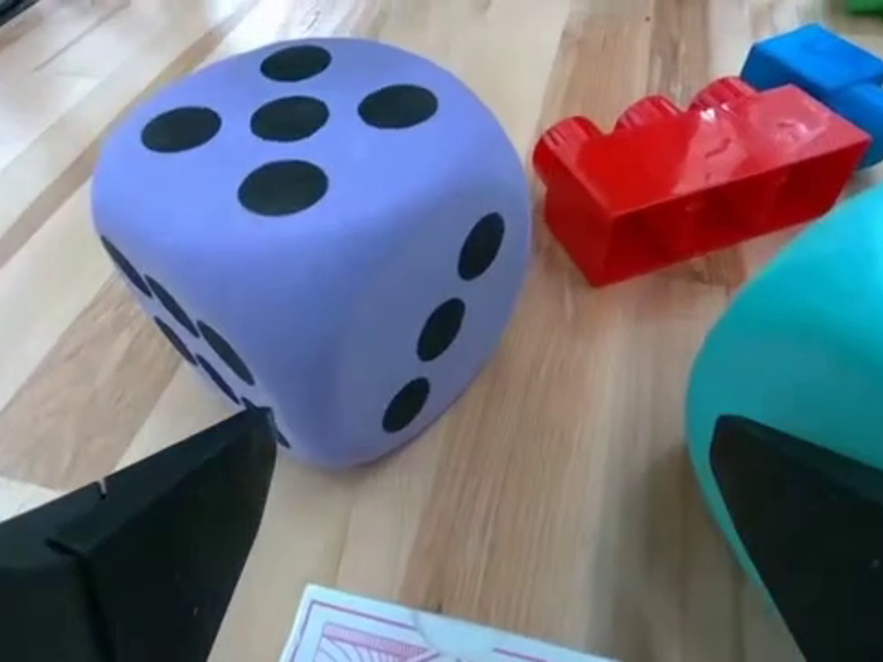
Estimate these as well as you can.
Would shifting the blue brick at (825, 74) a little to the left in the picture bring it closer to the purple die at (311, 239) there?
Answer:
Yes
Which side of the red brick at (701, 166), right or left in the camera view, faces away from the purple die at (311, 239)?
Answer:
Right
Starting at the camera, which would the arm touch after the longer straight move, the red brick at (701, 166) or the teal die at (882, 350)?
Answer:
The red brick
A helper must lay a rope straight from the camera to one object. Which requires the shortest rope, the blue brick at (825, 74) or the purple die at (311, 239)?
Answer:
The purple die
